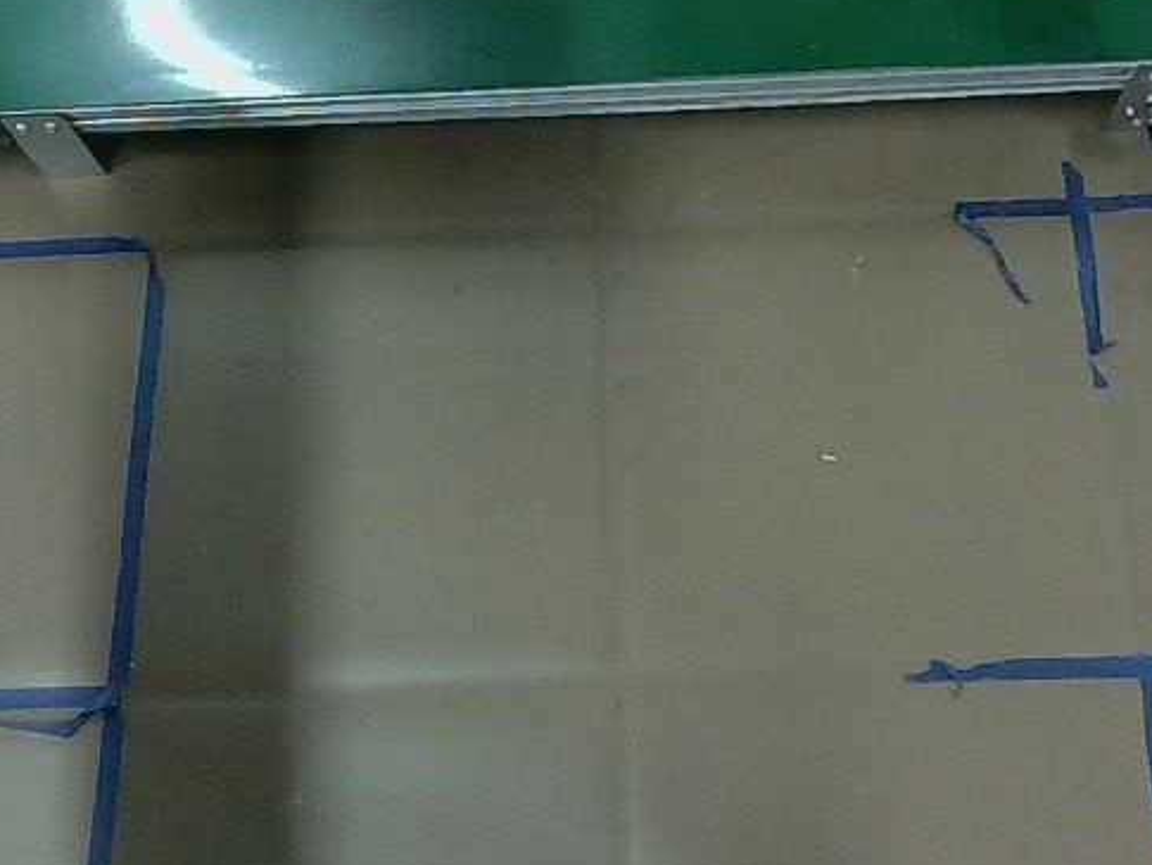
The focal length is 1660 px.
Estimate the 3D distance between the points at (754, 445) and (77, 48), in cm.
40.6
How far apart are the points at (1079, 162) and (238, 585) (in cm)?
48.8
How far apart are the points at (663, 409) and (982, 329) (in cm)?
17.0
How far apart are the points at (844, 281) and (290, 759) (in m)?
0.363
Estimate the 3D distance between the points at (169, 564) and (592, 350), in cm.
23.7
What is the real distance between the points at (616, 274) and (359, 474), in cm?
16.8
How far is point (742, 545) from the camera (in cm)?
80.9
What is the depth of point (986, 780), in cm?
76.1
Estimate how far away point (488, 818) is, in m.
0.765
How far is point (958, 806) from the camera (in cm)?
75.7
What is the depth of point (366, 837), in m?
0.764
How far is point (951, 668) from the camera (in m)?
0.778
